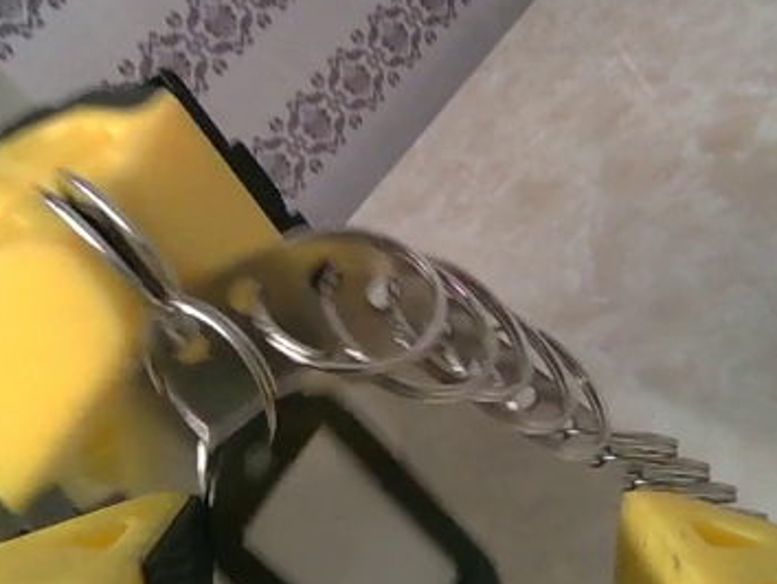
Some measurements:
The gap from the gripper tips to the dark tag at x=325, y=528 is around 2.9 cm.
